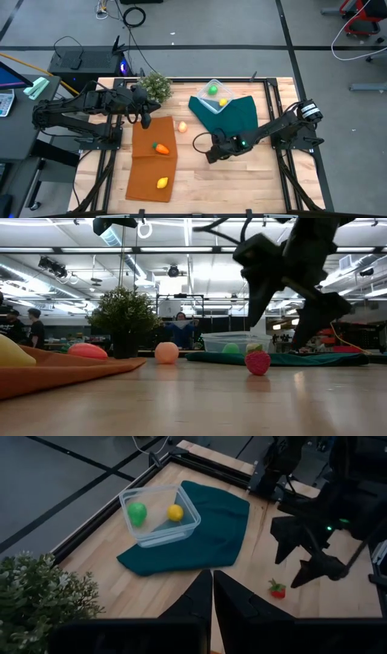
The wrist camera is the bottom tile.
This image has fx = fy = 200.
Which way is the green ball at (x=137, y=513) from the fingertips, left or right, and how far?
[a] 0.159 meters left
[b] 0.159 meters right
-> [a]
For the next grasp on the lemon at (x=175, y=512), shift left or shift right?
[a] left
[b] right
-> [a]
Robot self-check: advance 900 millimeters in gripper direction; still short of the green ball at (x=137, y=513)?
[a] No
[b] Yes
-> [a]
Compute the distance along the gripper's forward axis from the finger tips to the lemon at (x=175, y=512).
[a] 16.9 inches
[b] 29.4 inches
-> [a]
